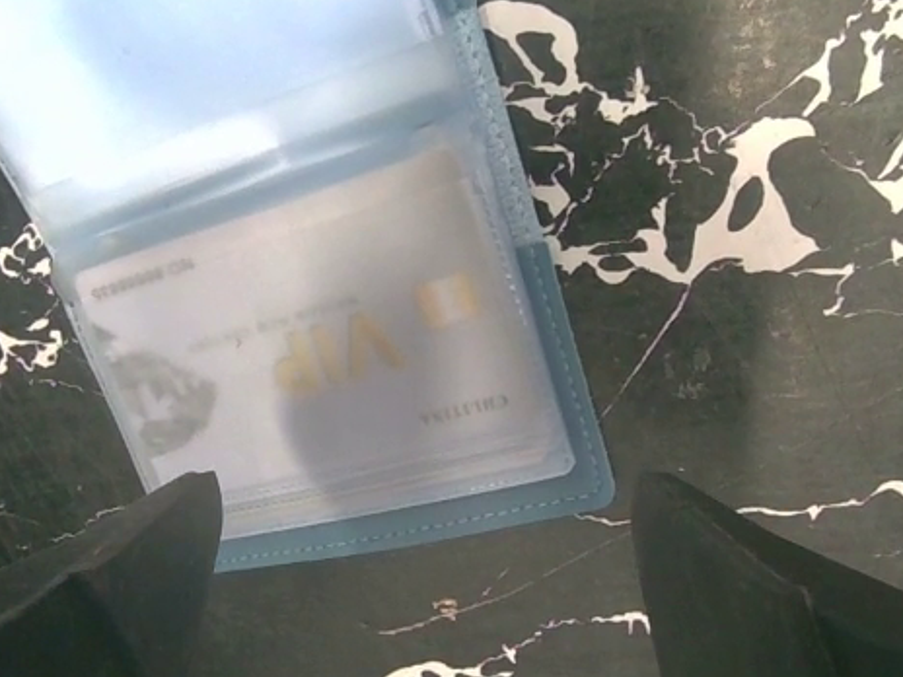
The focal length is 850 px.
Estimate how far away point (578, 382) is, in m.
0.170
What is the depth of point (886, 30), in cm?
13.8
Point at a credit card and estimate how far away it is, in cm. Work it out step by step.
Position in the image: (310, 333)
Edge pixels: (266, 210), (372, 513)
Size in the image = sqrt((372 - 266)^2 + (513 - 210)^2) = 321 px
True size ≈ 6.7 cm
Distance from the camera = focal length * true size / size in the image = 850 * 6.7 / 321 = 17.7 cm
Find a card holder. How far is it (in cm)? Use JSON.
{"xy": [213, 61], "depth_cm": 15.3}
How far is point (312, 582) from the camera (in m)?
0.205
